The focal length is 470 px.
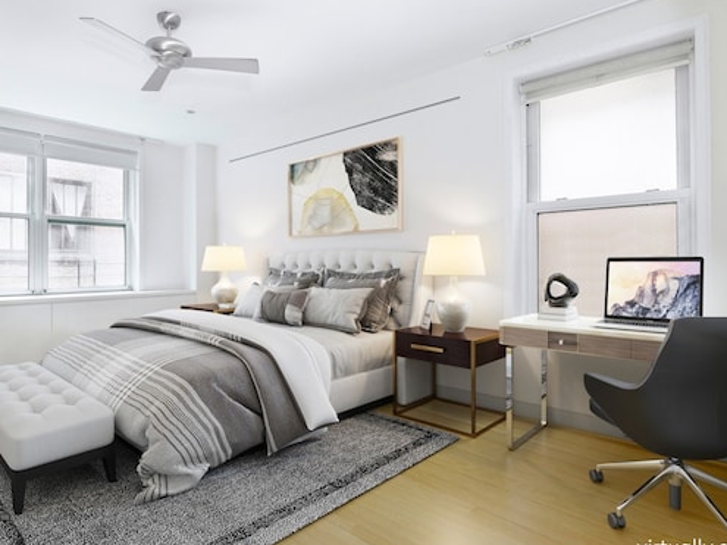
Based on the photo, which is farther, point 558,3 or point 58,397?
point 558,3

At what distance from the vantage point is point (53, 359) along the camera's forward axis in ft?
9.87

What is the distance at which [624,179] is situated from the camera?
304 centimetres

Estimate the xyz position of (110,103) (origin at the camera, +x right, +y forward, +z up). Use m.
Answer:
(-2.36, 4.14, 1.58)

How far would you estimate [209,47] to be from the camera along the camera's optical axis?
3.16m

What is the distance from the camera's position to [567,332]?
8.29 ft

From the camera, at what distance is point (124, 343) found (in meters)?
2.87

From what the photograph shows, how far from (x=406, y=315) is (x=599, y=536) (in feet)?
6.46

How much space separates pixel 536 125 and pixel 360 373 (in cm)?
215

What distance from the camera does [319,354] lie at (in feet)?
9.60

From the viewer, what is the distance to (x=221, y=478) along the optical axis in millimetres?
2278

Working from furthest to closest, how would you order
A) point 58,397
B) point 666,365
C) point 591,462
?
1. point 591,462
2. point 58,397
3. point 666,365

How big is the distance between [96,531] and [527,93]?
11.7ft

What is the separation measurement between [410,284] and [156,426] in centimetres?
216

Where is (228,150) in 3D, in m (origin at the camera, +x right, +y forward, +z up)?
(-1.66, 5.57, 1.50)

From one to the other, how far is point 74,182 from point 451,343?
450 centimetres

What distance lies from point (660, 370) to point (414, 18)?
235 centimetres

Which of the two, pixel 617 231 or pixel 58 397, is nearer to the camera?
pixel 58 397

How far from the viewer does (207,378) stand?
233 cm

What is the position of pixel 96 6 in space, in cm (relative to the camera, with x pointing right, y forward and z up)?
(-157, 259, 156)

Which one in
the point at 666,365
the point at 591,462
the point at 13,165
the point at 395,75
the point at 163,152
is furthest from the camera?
the point at 163,152

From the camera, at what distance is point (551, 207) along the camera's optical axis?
3.30 meters

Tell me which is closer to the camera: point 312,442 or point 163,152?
point 312,442
